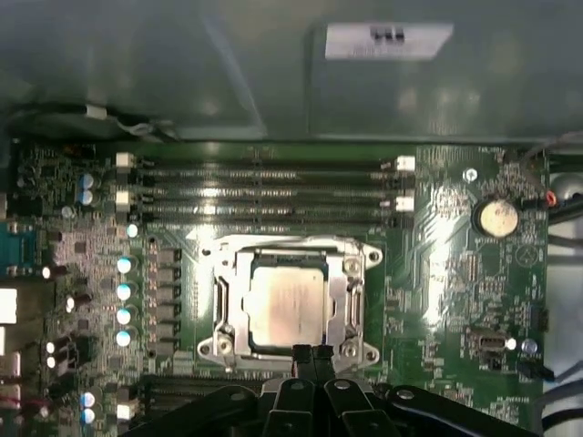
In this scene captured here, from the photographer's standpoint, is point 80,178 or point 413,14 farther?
point 80,178

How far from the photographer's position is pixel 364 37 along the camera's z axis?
91mm

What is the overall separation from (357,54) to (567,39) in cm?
5.2

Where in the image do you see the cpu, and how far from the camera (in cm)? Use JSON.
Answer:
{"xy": [285, 307], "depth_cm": 19.7}

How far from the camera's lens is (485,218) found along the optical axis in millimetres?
194

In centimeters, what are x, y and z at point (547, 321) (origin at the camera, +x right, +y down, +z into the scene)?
(14.0, 5.4, 19.5)

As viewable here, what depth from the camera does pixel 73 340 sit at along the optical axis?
0.681 ft

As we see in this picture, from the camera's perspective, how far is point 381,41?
93mm

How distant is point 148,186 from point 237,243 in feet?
0.194

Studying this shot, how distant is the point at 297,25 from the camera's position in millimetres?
87

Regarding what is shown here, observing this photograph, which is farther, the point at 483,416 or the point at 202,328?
the point at 202,328

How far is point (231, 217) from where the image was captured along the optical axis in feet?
0.670

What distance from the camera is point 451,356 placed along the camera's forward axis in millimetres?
201

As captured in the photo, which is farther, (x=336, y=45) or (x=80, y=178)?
(x=80, y=178)

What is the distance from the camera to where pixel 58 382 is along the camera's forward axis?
0.200 m

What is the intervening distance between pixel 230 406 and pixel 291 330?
0.311 feet

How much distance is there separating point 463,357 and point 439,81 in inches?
6.13

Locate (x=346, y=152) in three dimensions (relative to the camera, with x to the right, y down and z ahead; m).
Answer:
(0.032, -0.039, 0.201)
